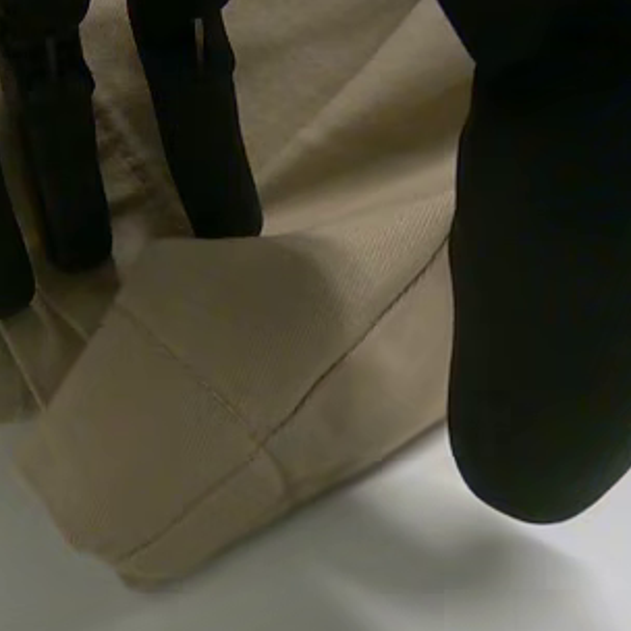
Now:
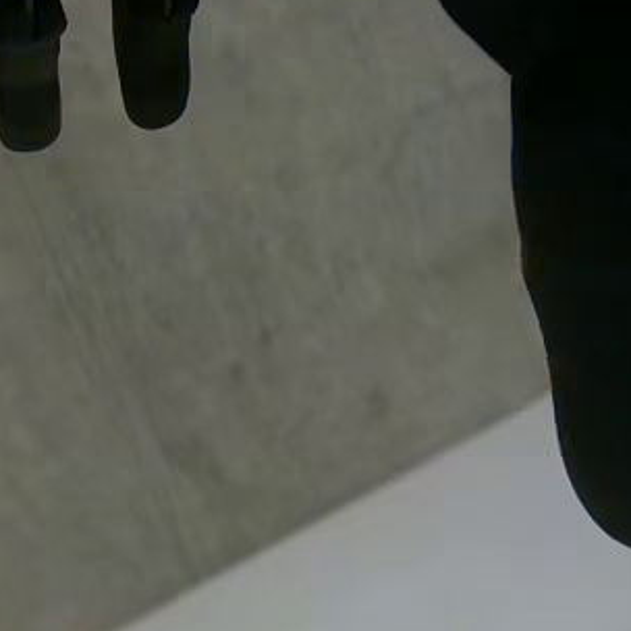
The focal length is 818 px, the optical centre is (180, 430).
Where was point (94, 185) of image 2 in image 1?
out of view
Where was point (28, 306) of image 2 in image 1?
out of view
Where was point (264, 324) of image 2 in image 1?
out of view
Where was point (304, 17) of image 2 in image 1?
out of view
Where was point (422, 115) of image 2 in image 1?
out of view
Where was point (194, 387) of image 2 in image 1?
out of view
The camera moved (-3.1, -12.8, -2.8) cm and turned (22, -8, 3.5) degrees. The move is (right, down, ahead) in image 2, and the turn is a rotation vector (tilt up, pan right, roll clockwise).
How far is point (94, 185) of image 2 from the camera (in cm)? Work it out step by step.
Match in image 1: out of view, so can't triangulate
Depth: about 65.6 cm
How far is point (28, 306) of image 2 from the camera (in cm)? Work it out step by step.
Match in image 1: out of view, so can't triangulate
Depth: about 64.3 cm
